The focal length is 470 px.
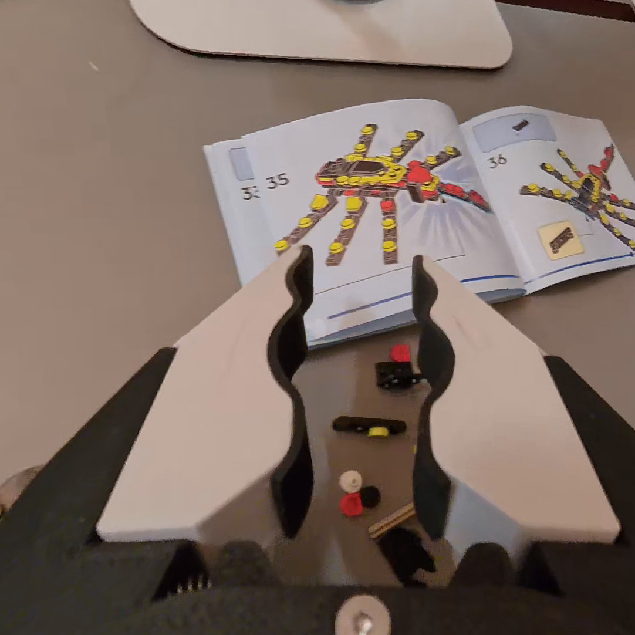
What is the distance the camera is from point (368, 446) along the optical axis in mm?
190

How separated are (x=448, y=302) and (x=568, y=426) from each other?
41 millimetres

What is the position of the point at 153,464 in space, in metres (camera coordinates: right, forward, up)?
(-0.024, 0.076, -0.022)

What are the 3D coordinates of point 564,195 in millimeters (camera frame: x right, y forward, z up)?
(136, 242, 67)

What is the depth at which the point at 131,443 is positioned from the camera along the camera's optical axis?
0.079m

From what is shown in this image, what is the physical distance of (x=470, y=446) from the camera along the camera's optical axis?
2.87 inches

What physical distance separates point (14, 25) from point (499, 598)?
268 millimetres

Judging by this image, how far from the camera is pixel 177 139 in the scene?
21.5 cm

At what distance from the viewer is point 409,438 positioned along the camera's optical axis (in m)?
0.195

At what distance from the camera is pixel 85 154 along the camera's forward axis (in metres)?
0.203

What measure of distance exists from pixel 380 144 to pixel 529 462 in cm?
17.5

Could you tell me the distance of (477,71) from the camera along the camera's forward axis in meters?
0.281

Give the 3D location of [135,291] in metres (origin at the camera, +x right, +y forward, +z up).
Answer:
(-0.067, 0.189, 0.010)

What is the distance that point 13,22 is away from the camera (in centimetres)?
21.4

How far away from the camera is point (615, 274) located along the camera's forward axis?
254 millimetres
